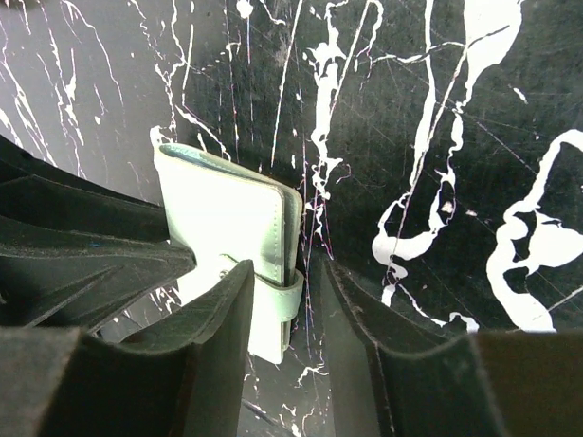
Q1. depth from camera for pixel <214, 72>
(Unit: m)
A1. 0.150 m

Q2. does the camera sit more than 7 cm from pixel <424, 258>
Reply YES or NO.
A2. YES

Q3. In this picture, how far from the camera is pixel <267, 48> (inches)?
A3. 5.2 in

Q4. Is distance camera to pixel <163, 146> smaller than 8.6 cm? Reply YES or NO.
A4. NO

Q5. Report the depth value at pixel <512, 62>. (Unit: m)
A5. 0.092 m

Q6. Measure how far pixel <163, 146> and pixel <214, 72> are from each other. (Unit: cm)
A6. 4.9 cm

